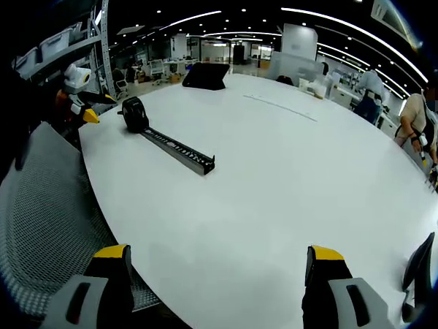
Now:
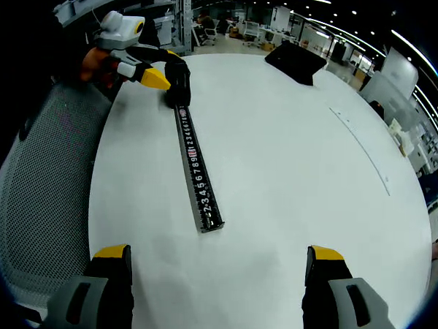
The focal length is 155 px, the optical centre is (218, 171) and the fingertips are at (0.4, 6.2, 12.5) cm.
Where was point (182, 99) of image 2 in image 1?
[143, 125]
